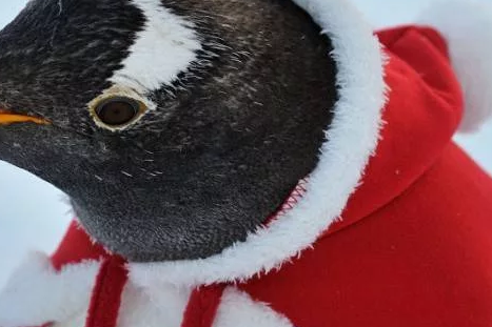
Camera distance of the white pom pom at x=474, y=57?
0.53 m
